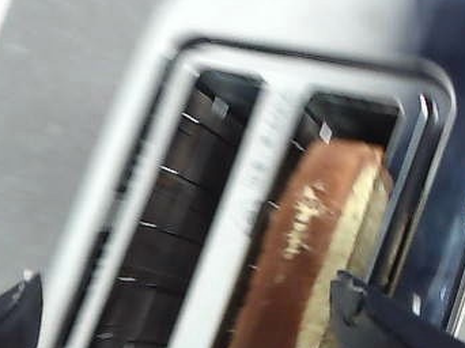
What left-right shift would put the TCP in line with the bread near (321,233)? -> 0.041m to the right
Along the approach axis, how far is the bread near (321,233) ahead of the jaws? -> around 0.057m
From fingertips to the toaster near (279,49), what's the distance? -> around 0.135m
